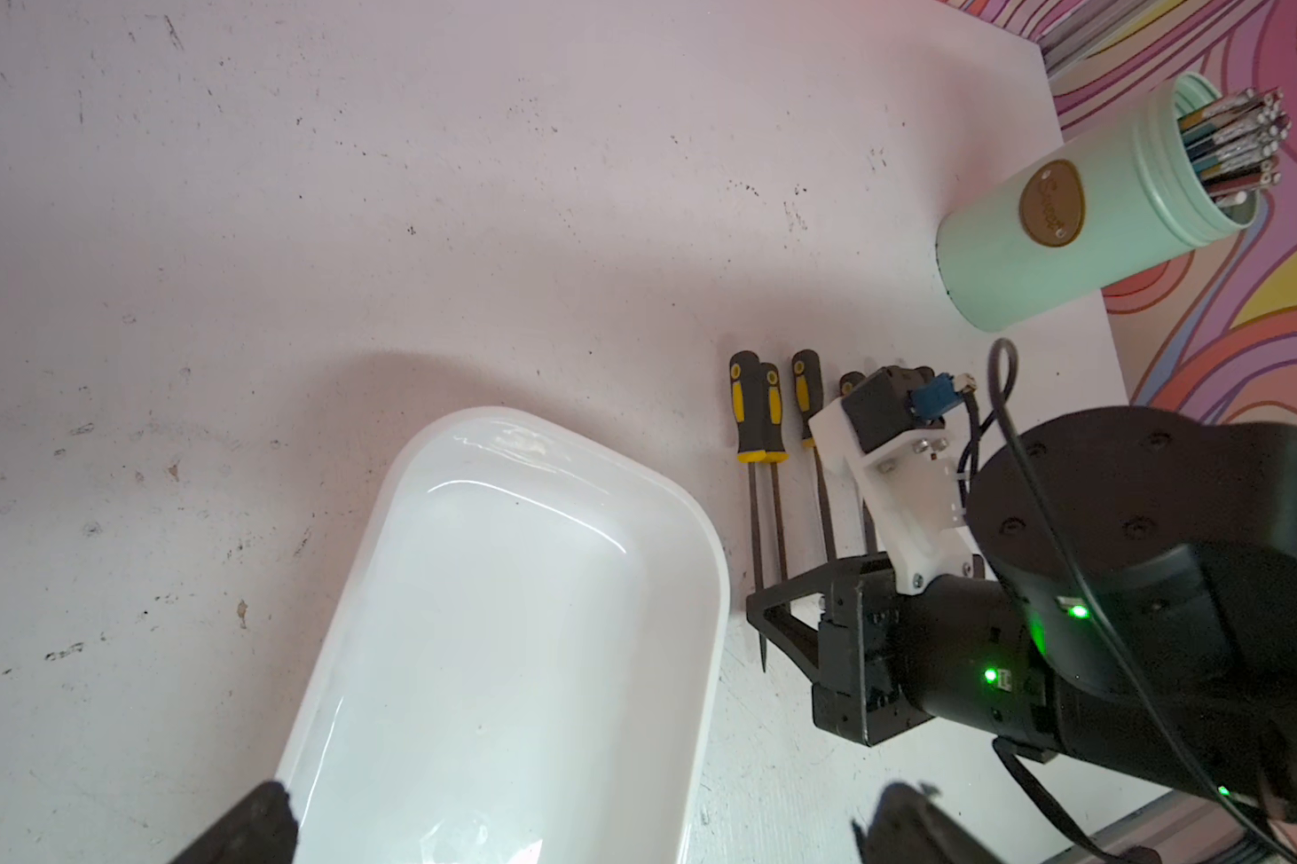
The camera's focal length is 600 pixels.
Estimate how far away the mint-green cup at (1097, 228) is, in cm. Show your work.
Actual size ≈ 9.9 cm
Opposite edges: (1063, 145), (1119, 280)
Size in the image = √((1119 − 1063)² + (280 − 145)²) = 146 px
Distance = focal length × actual size / size in the image = 600 × 9.9 / 146 = 40.7 cm
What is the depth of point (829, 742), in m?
0.37
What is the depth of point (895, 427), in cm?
27.0
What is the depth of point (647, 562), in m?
0.32
